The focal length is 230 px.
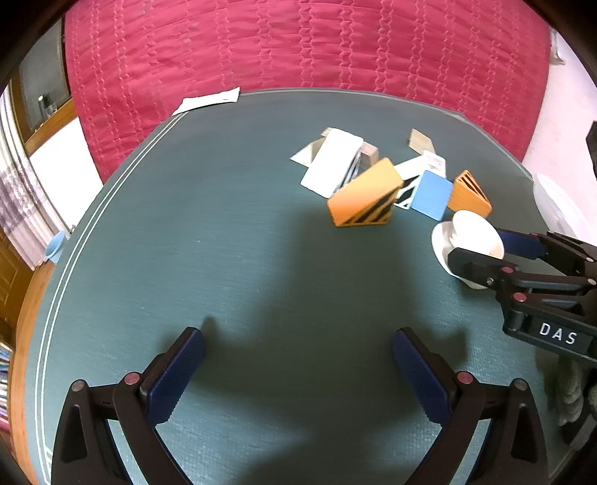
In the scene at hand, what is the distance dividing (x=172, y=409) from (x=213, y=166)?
222mm

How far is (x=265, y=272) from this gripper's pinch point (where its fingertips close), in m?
0.037

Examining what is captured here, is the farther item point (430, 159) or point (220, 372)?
point (430, 159)

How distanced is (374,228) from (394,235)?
1.5 centimetres

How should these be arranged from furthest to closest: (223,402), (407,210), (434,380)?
(407,210), (223,402), (434,380)

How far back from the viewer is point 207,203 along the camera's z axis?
17.8cm

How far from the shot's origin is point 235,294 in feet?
0.423

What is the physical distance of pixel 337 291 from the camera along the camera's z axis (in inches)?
5.13

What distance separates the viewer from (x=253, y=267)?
5.53 inches

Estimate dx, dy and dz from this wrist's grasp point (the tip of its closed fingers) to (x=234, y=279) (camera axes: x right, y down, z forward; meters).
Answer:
(-0.040, -0.025, 0.005)

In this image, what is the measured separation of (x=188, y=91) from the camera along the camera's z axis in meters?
0.421

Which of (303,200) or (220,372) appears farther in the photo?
(303,200)

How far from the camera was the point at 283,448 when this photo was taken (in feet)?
0.264

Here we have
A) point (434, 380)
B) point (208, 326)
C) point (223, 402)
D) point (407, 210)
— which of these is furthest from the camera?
point (407, 210)

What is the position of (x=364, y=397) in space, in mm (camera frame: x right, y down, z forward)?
(31, 66, 95)

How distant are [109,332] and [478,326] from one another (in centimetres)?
24.3

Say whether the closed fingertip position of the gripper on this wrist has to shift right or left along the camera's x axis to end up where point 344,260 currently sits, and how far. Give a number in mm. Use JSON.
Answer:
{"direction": "right", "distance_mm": 28}

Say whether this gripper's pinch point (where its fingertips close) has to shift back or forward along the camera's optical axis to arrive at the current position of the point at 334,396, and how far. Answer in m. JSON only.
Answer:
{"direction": "back", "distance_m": 0.034}

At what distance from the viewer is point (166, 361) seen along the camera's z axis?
0.240ft

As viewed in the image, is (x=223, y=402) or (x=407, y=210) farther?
(x=407, y=210)

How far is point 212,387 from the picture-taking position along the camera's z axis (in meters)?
0.097

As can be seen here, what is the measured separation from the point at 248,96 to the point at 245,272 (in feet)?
1.510

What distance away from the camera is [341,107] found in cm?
33.8

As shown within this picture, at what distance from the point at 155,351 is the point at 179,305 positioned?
33 millimetres

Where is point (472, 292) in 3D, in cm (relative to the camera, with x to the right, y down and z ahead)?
(12.0, 2.1, 12.7)

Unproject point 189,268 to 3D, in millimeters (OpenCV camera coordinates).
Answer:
(-73, 4, 140)

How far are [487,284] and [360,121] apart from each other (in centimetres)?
30.1
